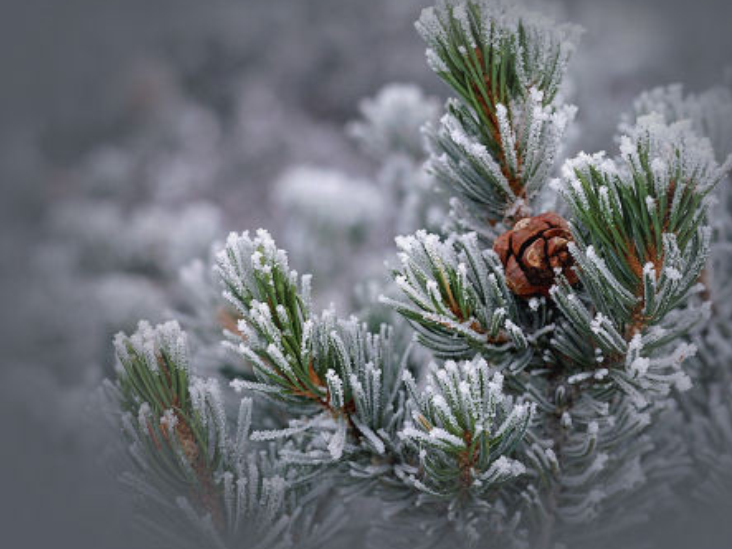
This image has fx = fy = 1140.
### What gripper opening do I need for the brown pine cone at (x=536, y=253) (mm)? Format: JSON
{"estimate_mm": 35}

